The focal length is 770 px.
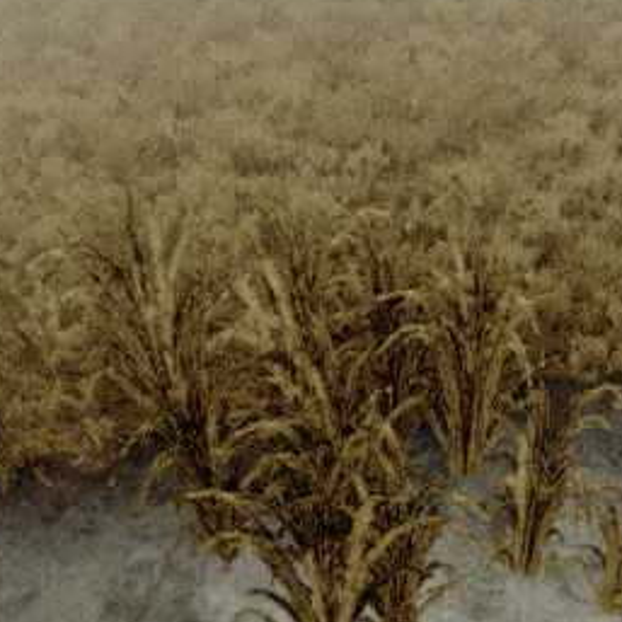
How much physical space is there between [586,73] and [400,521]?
7.57 metres

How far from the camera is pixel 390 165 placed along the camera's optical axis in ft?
27.3

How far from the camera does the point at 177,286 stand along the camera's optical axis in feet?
20.9

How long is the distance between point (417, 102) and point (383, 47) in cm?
181

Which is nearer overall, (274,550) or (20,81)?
(274,550)

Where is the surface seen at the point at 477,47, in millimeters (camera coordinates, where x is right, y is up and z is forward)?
(2164, 3345, 10000)

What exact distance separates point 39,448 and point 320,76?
255 inches

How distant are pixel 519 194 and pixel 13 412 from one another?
4.73 m

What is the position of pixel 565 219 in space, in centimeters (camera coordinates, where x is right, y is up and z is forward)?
(222, 78, 667)

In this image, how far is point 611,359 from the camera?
18.4ft

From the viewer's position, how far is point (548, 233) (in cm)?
675

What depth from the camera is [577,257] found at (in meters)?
6.00

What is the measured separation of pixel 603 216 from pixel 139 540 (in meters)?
4.90

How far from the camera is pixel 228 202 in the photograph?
7.10m

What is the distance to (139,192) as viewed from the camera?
8327 mm

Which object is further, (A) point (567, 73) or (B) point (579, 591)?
(A) point (567, 73)

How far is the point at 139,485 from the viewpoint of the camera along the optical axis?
5220 mm

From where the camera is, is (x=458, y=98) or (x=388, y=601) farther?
(x=458, y=98)

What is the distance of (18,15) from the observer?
13235 millimetres

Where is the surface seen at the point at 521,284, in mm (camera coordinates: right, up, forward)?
(1812, 211, 6542)

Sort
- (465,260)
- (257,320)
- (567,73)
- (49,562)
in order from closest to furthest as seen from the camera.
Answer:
(257,320) < (49,562) < (465,260) < (567,73)

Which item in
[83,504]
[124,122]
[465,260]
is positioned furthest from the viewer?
[124,122]

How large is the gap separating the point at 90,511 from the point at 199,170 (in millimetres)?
3960
